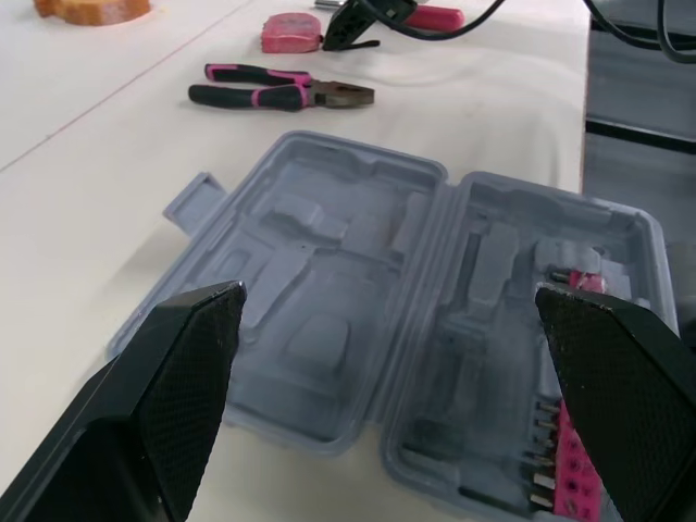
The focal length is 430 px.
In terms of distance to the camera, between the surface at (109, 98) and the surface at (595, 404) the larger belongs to the surface at (109, 98).
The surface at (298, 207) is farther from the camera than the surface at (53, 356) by 5.1 centimeters.
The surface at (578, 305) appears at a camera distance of 8.6 centimeters.
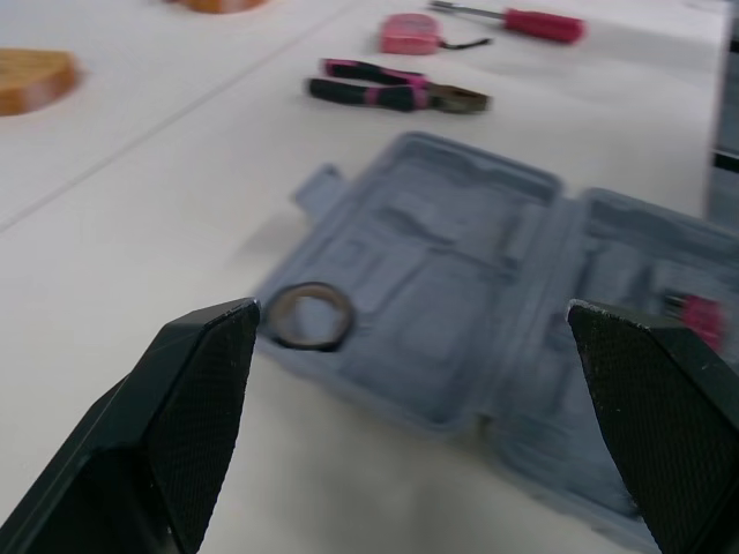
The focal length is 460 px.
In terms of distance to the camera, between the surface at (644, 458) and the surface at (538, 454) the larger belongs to the surface at (538, 454).
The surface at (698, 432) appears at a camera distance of 6.2 centimeters.
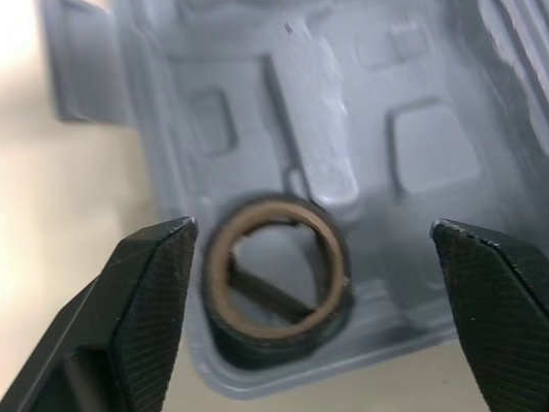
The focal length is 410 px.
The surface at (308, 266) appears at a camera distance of 11.8 centimeters.
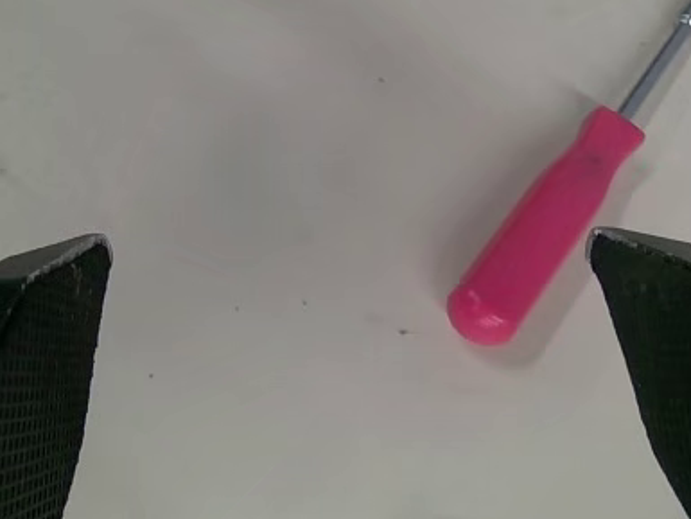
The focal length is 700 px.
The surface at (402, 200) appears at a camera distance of 22.3 centimeters.
